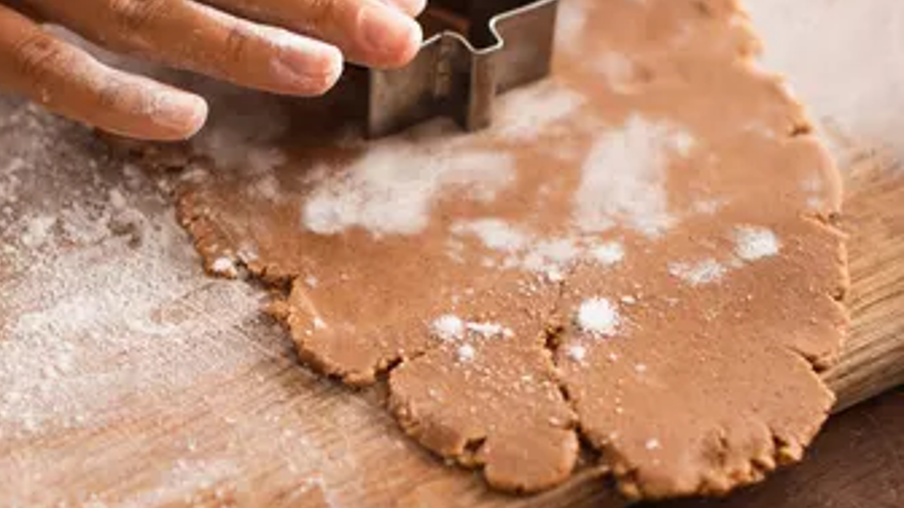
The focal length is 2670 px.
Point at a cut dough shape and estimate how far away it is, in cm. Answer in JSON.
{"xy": [563, 240], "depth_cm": 59.1}
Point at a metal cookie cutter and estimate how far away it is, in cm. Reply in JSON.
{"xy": [464, 9], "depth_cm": 64.1}
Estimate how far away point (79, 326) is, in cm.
57.8
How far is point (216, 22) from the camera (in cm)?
58.3
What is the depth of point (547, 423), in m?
0.558
